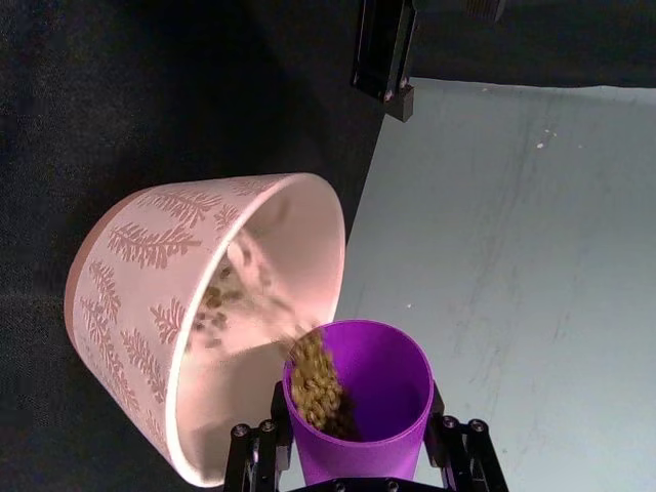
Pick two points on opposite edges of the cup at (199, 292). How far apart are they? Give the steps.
True size ~ 9.9 cm
Endpoints: (123, 410), (276, 175)
Size in the image = sqrt((276 - 123)**2 + (410 - 175)**2) = 280 px
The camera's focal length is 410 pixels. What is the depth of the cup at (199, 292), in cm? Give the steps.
Distance = focal length * true size / size in the image = 410 * 9.9 / 280 = 14.5 cm
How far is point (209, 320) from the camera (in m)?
0.230
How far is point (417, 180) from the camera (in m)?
0.735
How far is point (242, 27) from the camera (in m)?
0.216
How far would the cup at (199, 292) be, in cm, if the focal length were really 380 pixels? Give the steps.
Distance = focal length * true size / size in the image = 380 * 9.9 / 280 = 13.4 cm
